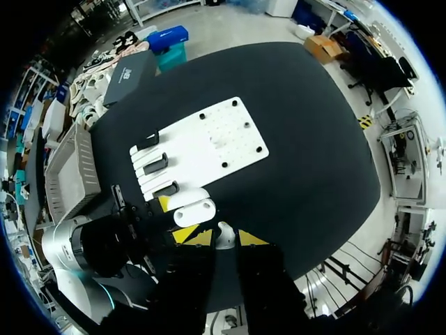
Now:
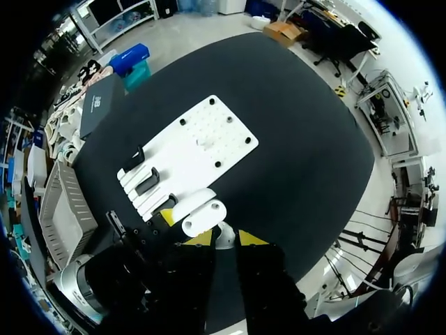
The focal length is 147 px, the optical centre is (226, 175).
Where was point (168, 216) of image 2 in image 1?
[164, 202]
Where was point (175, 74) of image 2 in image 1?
[207, 67]
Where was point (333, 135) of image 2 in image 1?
[344, 165]
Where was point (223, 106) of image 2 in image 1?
[244, 110]
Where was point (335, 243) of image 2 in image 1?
[320, 268]
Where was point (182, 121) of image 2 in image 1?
[201, 115]
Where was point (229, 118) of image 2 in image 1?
[247, 123]
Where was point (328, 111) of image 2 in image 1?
[346, 139]
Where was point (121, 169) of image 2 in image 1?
[134, 146]
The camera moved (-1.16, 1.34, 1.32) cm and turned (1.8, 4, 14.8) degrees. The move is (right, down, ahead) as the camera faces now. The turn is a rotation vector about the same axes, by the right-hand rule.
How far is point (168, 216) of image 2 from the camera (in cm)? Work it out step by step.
In image 1: (164, 202)
Lens distortion: too large to triangulate
Depth: about 13.9 cm
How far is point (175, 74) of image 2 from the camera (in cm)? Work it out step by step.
In image 1: (207, 67)
Lens distortion: too large to triangulate
Depth: about 31.7 cm
